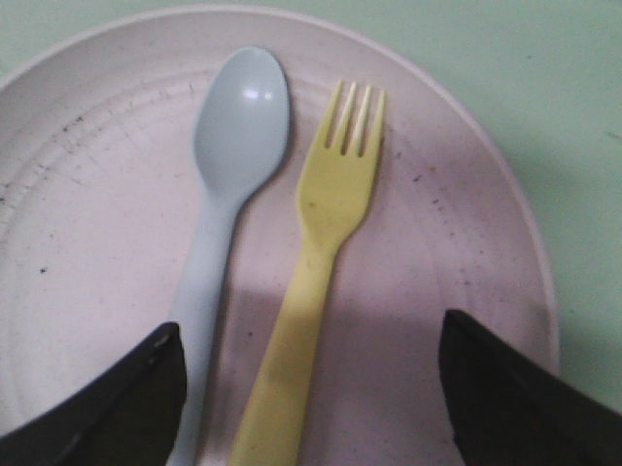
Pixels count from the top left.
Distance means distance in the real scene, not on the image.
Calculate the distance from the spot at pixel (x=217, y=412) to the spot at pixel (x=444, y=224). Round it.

10cm

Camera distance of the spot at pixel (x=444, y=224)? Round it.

17cm

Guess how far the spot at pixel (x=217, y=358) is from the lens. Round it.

15cm

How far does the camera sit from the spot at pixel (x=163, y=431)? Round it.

10cm

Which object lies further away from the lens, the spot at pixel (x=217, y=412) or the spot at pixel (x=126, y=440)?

The spot at pixel (x=217, y=412)

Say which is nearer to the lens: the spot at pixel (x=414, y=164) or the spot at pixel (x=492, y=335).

The spot at pixel (x=492, y=335)

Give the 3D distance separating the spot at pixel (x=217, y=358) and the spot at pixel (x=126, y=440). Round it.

7cm

